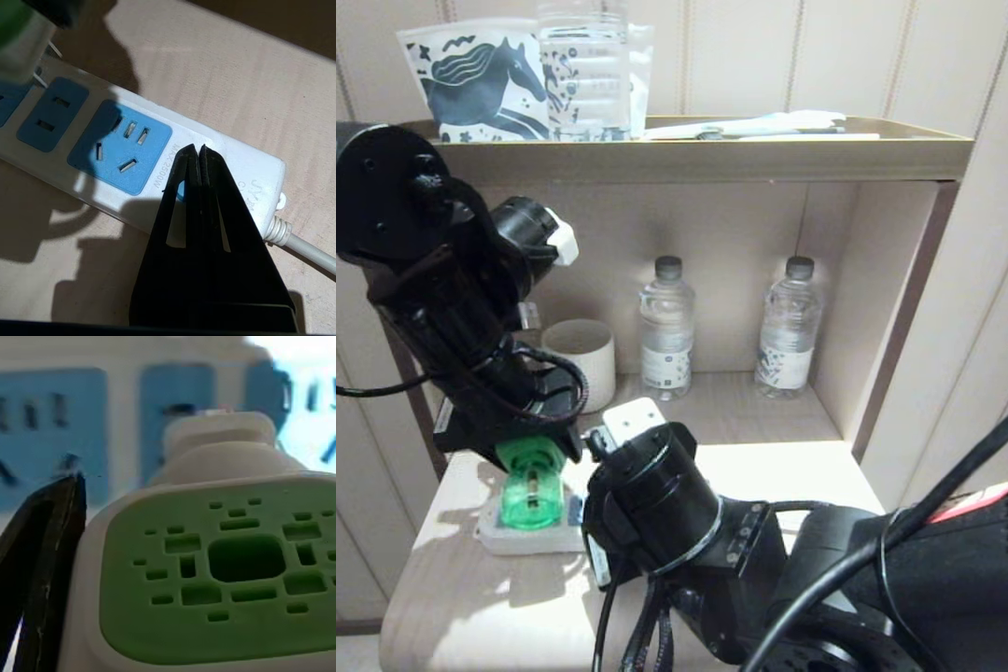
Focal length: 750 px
Estimate depth: the spot at (321,488).
Options: 2 inches | 4 inches
4 inches
Compared with the blue sockets near (26,437), is the spot at (105,543) farther from the camera?
Options: Yes | No
No
Quick one: depth of the spot at (280,632)? No need to be exact.
3 inches
Estimate the camera's range to the spot at (160,615).
Options: 2 inches | 9 inches | 5 inches | 3 inches
3 inches
I'd like the distance from the camera to the spot at (304,403).
Options: 14 inches | 23 inches | 8 inches | 5 inches
8 inches
